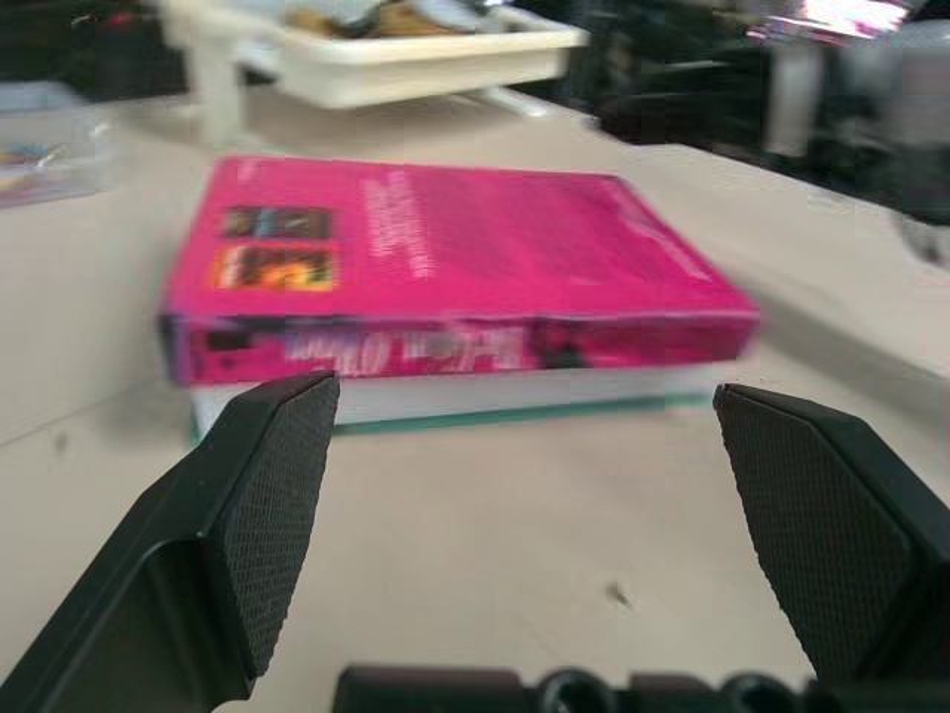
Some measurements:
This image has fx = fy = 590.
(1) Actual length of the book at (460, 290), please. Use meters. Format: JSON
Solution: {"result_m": 0.23}
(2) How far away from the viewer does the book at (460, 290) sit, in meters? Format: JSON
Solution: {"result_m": 0.22}
